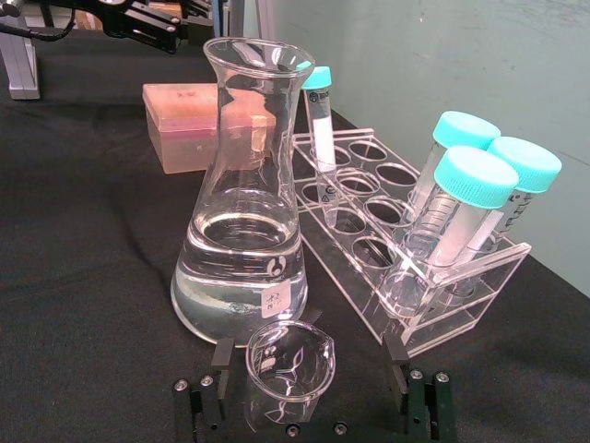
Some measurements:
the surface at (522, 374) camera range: 22.5 cm
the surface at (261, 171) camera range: 16.5 cm
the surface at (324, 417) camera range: 18.7 cm
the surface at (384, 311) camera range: 23.1 cm
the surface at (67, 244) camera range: 24.7 cm
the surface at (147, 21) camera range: 24.4 cm
